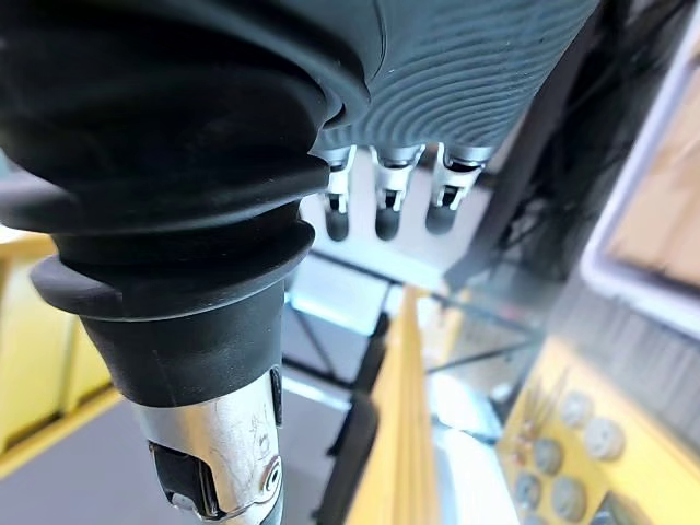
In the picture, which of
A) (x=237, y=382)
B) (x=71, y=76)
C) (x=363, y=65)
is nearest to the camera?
(x=71, y=76)

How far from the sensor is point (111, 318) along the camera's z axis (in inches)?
2.48

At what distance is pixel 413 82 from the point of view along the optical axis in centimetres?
8.4

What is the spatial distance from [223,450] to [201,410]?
0.01 m

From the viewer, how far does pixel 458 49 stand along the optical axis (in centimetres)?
7.4

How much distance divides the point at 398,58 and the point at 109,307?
7.8 centimetres

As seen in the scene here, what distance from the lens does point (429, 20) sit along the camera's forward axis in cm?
6.5

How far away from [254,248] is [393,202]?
0.427 feet

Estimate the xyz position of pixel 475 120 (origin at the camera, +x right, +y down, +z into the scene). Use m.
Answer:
(0.043, -0.050, 0.107)

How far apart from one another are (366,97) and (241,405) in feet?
0.29

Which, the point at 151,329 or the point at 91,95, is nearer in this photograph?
the point at 91,95

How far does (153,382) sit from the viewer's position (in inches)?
3.30

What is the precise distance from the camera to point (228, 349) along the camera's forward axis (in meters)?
0.09

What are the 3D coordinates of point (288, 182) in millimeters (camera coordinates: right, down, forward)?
(-10, -18, 65)

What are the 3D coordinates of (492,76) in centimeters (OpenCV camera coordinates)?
(4.0, -5.2, 8.6)

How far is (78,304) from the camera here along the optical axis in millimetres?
60

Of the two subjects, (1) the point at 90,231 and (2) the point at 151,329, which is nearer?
(1) the point at 90,231

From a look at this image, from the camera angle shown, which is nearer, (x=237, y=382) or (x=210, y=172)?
(x=210, y=172)

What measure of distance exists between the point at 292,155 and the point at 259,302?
0.121 feet

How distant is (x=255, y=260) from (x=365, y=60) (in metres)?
0.05

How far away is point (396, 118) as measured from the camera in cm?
9.9

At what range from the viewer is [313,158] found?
7.0 centimetres

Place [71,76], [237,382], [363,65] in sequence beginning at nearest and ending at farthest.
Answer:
[71,76] → [363,65] → [237,382]
